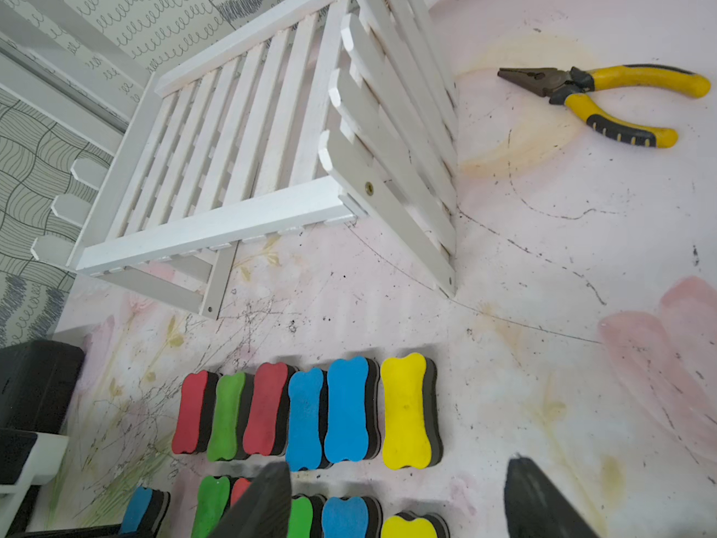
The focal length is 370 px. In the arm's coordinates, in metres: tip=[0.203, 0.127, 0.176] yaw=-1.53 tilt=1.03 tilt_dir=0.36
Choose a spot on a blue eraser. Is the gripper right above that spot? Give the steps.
Blue eraser: at (306, 382)
Where the gripper would land: (521, 481)
Error right in the image ≈ -0.161 m
Error up in the image ≈ 0.067 m
Image right, in the arm's axes = (cos(yaw), sin(yaw)) = (cos(-1.53), sin(-1.53)) = (0.041, -0.999)
Image up, in the arm's axes = (-sin(yaw), cos(yaw)) = (0.999, 0.041)
Move = error right × image right + error up × image up = -0.161 × (0.041, -0.999) + 0.067 × (0.999, 0.041) = (0.060, 0.164) m
New position = tip + move = (0.203, 0.127) + (0.060, 0.164) = (0.263, 0.291) m
Distance to move = √(0.060² + 0.164²) = 0.175 m
Lined up (within 0.02 m)? 0.175 ≥ 0.02, so no
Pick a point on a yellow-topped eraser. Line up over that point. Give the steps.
Yellow-topped eraser: at (408, 375)
Where the gripper would land: (521, 481)
Error right in the image ≈ -0.066 m
Error up in the image ≈ 0.062 m
Image right, in the arm's axes = (cos(yaw), sin(yaw)) = (cos(-1.53), sin(-1.53)) = (0.041, -0.999)
Image up, in the arm's axes = (-sin(yaw), cos(yaw)) = (0.999, 0.041)
Move = error right × image right + error up × image up = -0.066 × (0.041, -0.999) + 0.062 × (0.999, 0.041) = (0.059, 0.068) m
New position = tip + move = (0.203, 0.127) + (0.059, 0.068) = (0.262, 0.195) m
Distance to move = √(0.059² + 0.068²) = 0.090 m
Already lined up (within 0.02 m)? 0.090 ≥ 0.02, so no
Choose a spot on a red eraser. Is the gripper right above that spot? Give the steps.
Red eraser: at (269, 409)
Where the gripper would land: (521, 481)
Error right in the image ≈ -0.200 m
Error up in the image ≈ 0.049 m
Image right, in the arm's axes = (cos(yaw), sin(yaw)) = (cos(-1.53), sin(-1.53)) = (0.041, -0.999)
Image up, in the arm's axes = (-sin(yaw), cos(yaw)) = (0.999, 0.041)
Move = error right × image right + error up × image up = -0.200 × (0.041, -0.999) + 0.049 × (0.999, 0.041) = (0.041, 0.202) m
New position = tip + move = (0.203, 0.127) + (0.041, 0.202) = (0.244, 0.329) m
Distance to move = √(0.041² + 0.202²) = 0.206 m
Lined up (within 0.02 m)? 0.206 ≥ 0.02, so no
